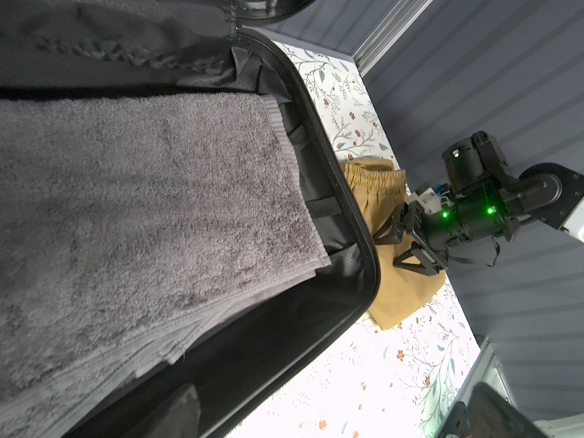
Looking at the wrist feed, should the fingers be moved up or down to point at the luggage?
Move the hand up.

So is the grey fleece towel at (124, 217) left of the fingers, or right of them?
For the grey fleece towel at (124, 217), it's left.

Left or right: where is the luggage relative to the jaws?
Should be left.

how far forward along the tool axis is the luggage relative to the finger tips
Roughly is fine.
20 centimeters ahead.

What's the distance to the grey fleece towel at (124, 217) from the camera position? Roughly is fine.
Looks like 22 centimeters.

